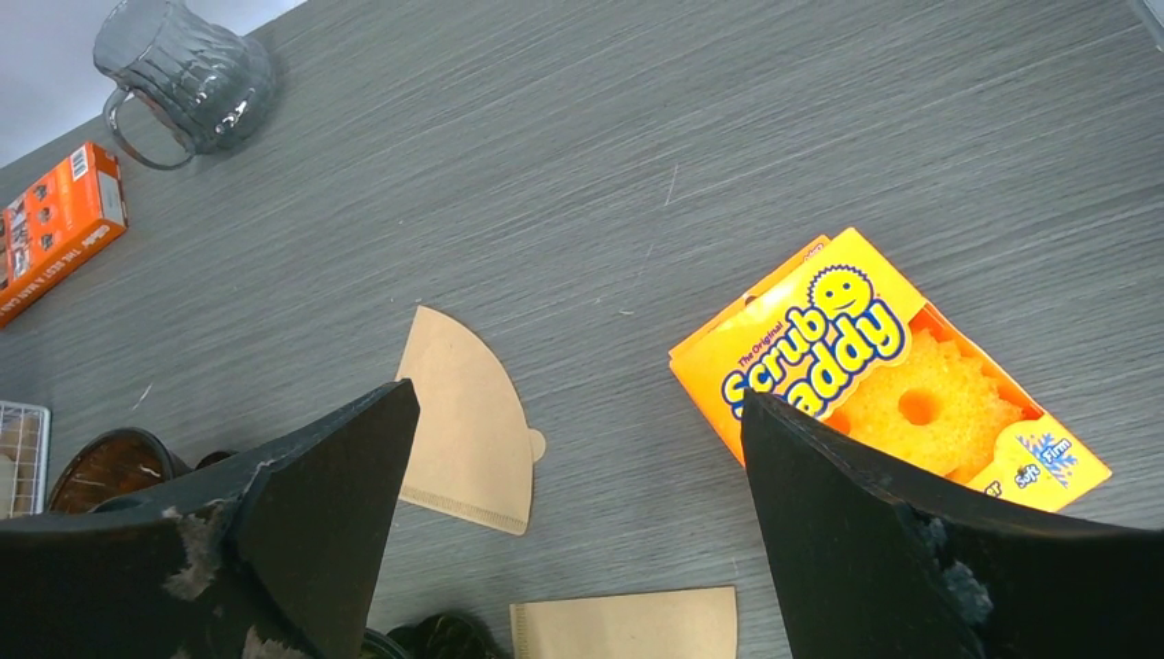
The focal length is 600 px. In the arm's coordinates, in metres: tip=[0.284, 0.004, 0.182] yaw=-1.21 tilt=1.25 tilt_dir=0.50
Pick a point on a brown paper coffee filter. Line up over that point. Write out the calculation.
Brown paper coffee filter: pixel (474, 449)
Going straight down, the gripper lands at: (703, 470)
Gap right in the image ≈ -0.133 m
Gap up in the image ≈ 0.016 m
Image right, in the arm's axes = (cos(yaw), sin(yaw)) = (cos(-1.21), sin(-1.21)) = (0.353, -0.936)
Image up, in the arm's axes = (-sin(yaw), cos(yaw)) = (0.936, 0.353)
Move = gap right × image right + gap up × image up = -0.133 × (0.353, -0.936) + 0.016 × (0.936, 0.353) = (-0.032, 0.130) m
New position = tip + move = (0.284, 0.004) + (-0.032, 0.130) = (0.252, 0.134) m
Length of the move = √((-0.032)² + 0.130²) = 0.134 m
Lined up to begin with (within 0.02 m)? 0.134 ≥ 0.02, so no
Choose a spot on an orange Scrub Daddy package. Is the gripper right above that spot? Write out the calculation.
Orange Scrub Daddy package: pixel (835, 339)
Going straight down, the gripper lands at: (703, 470)
Gap right in the image ≈ 0.067 m
Gap up in the image ≈ 0.048 m
Image right, in the arm's axes = (cos(yaw), sin(yaw)) = (cos(-1.21), sin(-1.21)) = (0.353, -0.936)
Image up, in the arm's axes = (-sin(yaw), cos(yaw)) = (0.936, 0.353)
Move = gap right × image right + gap up × image up = 0.067 × (0.353, -0.936) + 0.048 × (0.936, 0.353) = (0.069, -0.046) m
New position = tip + move = (0.284, 0.004) + (0.069, -0.046) = (0.353, -0.042) m
Length of the move = √(0.069² + (-0.046)²) = 0.083 m
Lined up (within 0.02 m)? 0.083 ≥ 0.02, so no
